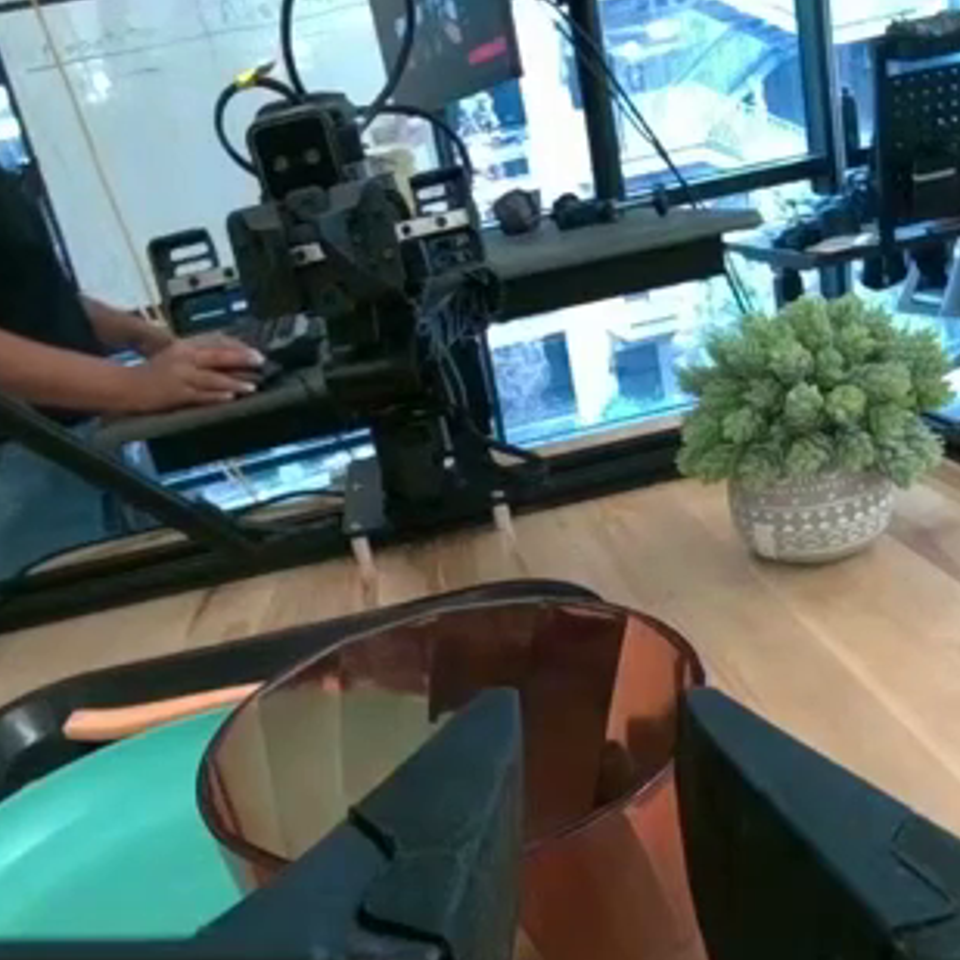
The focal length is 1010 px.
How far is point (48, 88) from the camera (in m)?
2.816
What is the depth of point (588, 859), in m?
0.141
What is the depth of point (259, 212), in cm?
53.6
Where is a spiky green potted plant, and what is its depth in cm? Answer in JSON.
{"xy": [815, 383], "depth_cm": 54.2}
